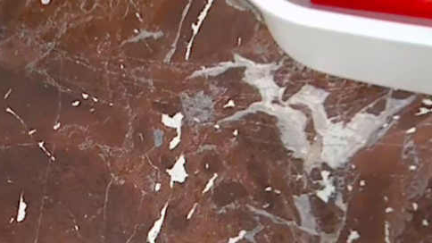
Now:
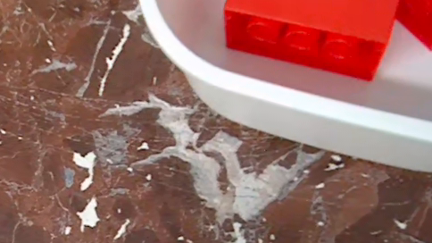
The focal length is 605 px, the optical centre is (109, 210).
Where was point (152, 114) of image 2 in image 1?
[237, 73]
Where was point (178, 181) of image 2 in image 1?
[265, 135]
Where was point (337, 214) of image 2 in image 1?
[430, 157]
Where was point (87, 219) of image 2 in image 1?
[176, 175]
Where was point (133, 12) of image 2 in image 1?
out of view
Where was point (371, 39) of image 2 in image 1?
out of view
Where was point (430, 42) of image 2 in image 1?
out of view
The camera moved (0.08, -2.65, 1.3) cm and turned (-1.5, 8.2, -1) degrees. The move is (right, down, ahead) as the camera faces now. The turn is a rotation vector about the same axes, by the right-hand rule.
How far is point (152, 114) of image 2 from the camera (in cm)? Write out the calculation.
Match in image 1: (237, 73)
Lens distortion: small, but non-square pixels can throw off triangulation
Depth by eye ~ 27.6 cm
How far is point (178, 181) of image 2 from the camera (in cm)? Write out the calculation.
Match in image 1: (265, 135)
Lens distortion: small
Without the rotation = (265, 135) rotated by (1.5, -8.2, 1) degrees = (177, 123)
Shift in y = 123 - 181 = -58 px
Pixels from centre = 123 - 210 = -87 px
Depth = (focal length * move down - pixels from centre * move ahead) / shift = (605 * (-2.65) - (-87) * 1.3) / (-58) = (-1603.25 - (-113.1)) / (-58) = -1490.15 / (-58) = 25.7 cm
